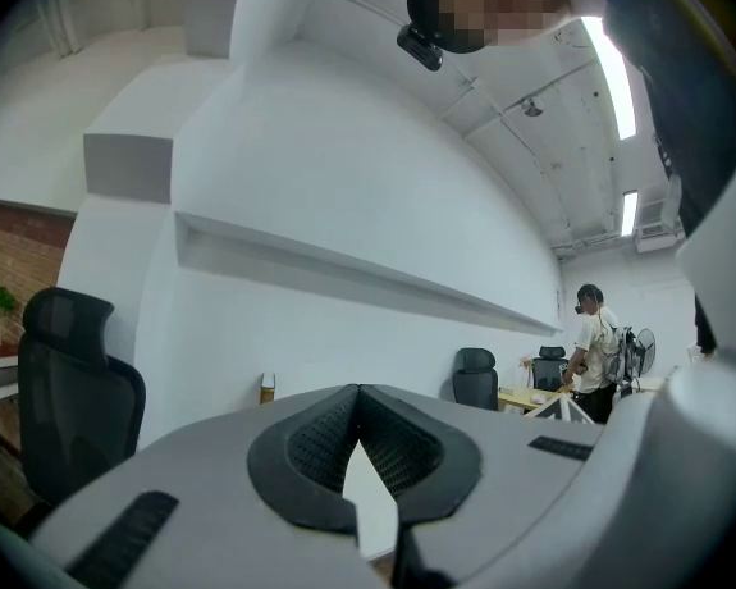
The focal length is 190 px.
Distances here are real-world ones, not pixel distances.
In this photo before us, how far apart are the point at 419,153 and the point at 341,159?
617 millimetres

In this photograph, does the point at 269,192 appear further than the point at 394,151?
No

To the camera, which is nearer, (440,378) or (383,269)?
(383,269)

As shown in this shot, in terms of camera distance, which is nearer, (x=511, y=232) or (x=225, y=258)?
(x=225, y=258)

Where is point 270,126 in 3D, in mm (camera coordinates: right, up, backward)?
(-391, 694, -579)

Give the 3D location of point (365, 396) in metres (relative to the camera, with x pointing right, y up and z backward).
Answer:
(-0.001, -0.056, -0.100)

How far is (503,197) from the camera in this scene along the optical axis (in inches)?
69.42

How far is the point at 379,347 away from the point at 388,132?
47.49 inches

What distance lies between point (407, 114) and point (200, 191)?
141.6 cm

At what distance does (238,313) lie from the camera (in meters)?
0.62

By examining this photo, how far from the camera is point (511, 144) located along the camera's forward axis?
1.40 metres

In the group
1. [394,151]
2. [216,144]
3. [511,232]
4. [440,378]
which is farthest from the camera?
[511,232]

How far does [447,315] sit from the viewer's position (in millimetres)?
1188

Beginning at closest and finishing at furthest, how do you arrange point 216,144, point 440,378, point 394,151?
point 216,144 → point 394,151 → point 440,378

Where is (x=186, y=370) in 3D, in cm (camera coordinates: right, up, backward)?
(-64.0, -27.9, -50.0)

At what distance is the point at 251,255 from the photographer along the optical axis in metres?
0.66

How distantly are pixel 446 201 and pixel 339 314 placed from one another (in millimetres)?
945

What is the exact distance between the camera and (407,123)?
1.04m

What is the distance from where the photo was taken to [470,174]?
1.38 meters

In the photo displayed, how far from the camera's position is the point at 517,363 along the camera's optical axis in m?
1.76

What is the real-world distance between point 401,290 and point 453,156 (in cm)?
122.7

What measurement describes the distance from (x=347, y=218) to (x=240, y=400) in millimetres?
814

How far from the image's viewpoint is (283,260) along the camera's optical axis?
2.368ft
